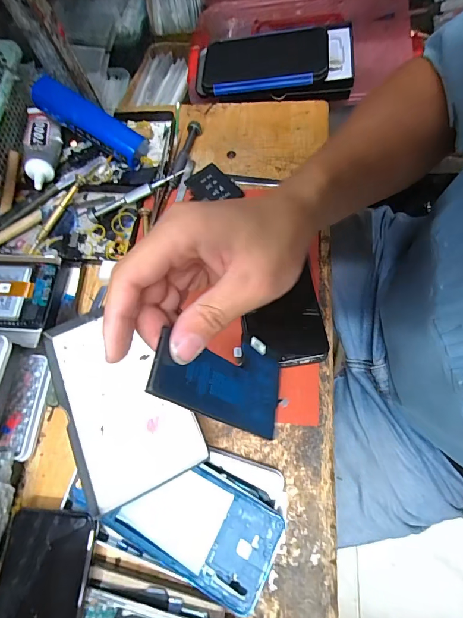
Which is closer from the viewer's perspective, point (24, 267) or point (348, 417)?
point (24, 267)

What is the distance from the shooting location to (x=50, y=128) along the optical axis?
41.8cm

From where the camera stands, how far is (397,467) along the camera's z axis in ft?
1.455

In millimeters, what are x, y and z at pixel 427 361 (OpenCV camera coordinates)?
(197, 53, 343)

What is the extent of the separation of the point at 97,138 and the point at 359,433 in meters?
0.500

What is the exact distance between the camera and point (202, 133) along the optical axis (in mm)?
429

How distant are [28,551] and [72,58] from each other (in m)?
0.499

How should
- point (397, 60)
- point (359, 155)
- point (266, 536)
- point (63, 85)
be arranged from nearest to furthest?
point (359, 155)
point (266, 536)
point (63, 85)
point (397, 60)

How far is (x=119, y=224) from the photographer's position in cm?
39.9

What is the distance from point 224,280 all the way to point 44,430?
26.4 centimetres

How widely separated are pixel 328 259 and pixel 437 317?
12.0cm

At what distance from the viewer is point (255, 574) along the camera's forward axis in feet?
0.878

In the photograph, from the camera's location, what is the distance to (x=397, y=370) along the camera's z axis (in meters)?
0.398

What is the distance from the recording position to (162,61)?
0.585m

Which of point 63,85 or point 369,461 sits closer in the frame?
point 63,85

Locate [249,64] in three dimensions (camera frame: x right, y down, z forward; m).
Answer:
(0.023, -0.318, 0.451)

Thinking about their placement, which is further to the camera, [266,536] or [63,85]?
[63,85]

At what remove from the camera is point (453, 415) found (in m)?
0.318

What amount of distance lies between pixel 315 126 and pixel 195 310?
13.45 inches

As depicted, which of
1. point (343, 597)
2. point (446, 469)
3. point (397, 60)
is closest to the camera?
point (446, 469)

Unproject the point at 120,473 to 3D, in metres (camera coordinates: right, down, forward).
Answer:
(-0.096, 0.141, 0.294)

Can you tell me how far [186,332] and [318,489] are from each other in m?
0.210

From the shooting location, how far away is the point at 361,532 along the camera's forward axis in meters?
0.454
